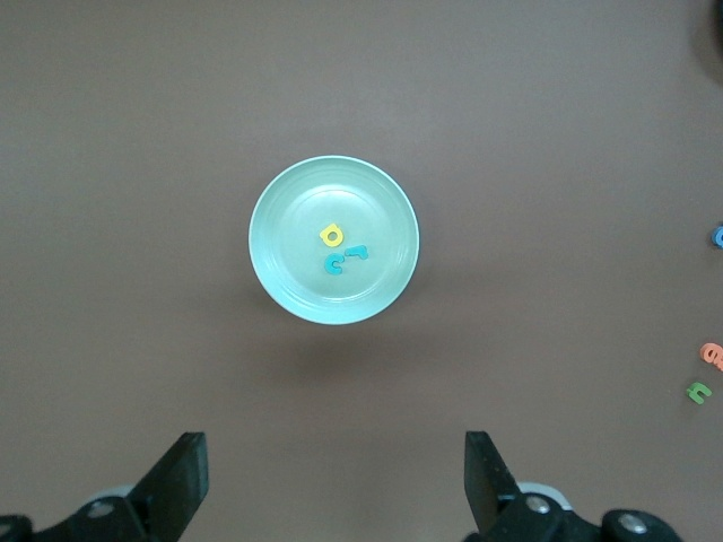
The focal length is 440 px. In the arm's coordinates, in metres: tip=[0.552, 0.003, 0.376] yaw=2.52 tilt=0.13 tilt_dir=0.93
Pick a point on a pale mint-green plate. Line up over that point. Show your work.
Pale mint-green plate: at (342, 191)
Going straight down, the gripper lands at: (357, 261)
Gap right in the picture ≈ -0.016 m
Gap up in the picture ≈ 0.084 m
Picture right, in the arm's axes = (cos(yaw), sin(yaw)) = (cos(2.52), sin(2.52)) = (-0.813, 0.582)
Picture up, in the arm's axes = (-sin(yaw), cos(yaw)) = (-0.582, -0.813)
Move = gap right * picture right + gap up * picture up = -0.016 * (-0.813, 0.582) + 0.084 * (-0.582, -0.813) = (-0.036, -0.078) m
Target = tip + move = (0.552, 0.003) + (-0.036, -0.078) = (0.516, -0.075) m
Length of the move = sqrt((-0.036)^2 + (-0.078)^2) = 0.086 m
Lined up before the move (within 0.02 m)? 0.086 >= 0.02, so no
